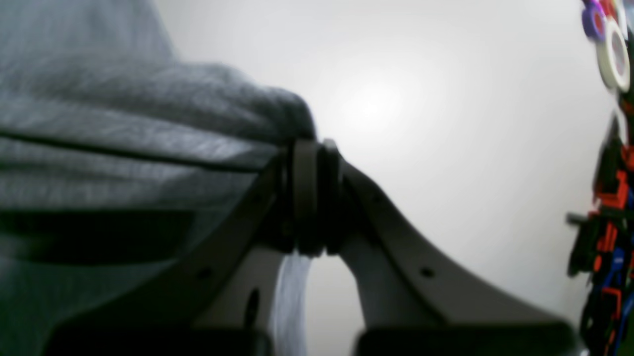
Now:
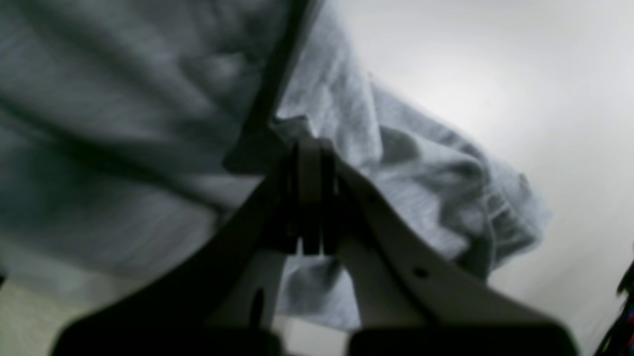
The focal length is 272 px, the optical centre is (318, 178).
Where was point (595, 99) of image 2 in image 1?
[422, 119]
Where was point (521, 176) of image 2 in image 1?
hidden
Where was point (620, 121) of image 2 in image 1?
[467, 121]
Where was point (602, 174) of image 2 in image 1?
[474, 180]
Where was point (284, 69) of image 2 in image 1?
out of view
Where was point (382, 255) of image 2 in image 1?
on the gripper
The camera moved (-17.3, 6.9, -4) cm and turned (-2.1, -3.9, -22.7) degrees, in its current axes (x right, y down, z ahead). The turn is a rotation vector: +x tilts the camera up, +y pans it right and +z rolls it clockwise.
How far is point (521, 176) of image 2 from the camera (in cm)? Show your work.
Match in image 1: hidden, so can't triangulate
Depth ≈ 27.9 cm
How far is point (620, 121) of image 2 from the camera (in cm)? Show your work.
Match in image 1: (467, 121)
Lens distortion: too large to triangulate
Depth ≈ 32.6 cm
